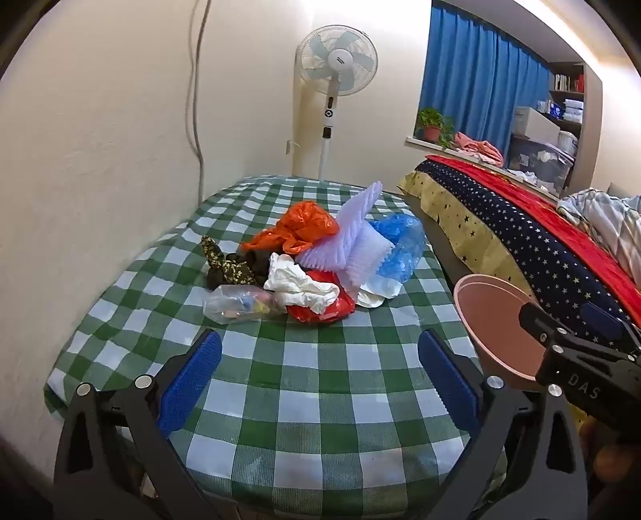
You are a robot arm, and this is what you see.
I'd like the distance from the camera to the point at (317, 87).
114.2 cm.
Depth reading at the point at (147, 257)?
28.4 cm.
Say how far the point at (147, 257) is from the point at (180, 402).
29.8 cm.
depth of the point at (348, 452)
14.0 cm.
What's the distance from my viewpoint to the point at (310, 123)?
147.1 cm.
